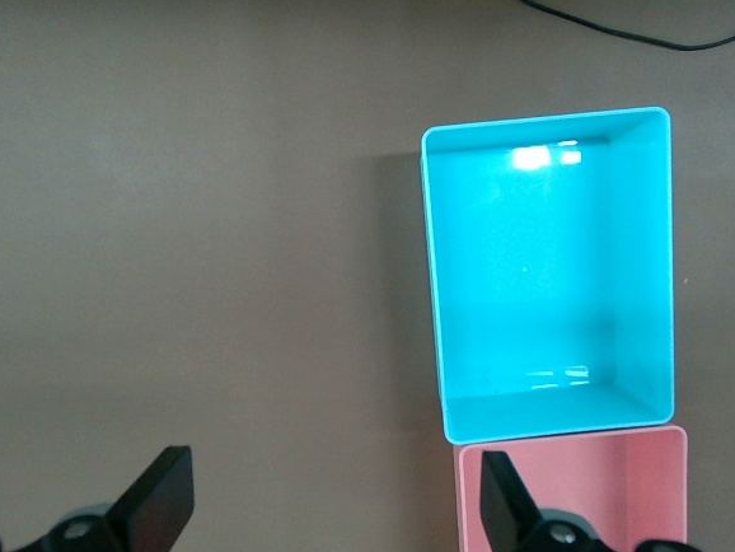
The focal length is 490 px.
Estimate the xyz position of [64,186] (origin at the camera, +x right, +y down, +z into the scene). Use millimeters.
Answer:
(-357, -105, 579)

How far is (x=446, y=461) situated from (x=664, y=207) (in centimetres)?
38.0

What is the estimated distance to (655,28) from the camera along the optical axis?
56.4 cm

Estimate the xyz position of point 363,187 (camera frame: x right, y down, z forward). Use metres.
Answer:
(-0.005, -0.104, 0.580)

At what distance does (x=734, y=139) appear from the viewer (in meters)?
0.58

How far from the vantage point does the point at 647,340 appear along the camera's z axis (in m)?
0.53

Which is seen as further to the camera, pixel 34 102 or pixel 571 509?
pixel 571 509

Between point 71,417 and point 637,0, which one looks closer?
point 637,0

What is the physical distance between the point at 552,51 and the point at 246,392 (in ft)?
1.78

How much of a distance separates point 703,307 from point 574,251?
0.587 ft

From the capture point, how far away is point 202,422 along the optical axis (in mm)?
606

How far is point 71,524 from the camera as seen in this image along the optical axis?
0.350 feet

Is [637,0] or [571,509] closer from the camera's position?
[637,0]

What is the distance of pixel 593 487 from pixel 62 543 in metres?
0.65

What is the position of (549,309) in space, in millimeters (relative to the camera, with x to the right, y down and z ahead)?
(222, 41, 593)

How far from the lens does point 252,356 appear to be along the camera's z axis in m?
0.60

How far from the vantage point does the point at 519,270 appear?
58.9 cm

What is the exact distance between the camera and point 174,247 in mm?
586

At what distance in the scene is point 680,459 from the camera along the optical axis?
0.51 metres

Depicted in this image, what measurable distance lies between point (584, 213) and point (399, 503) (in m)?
0.42

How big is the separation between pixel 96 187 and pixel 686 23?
0.71m
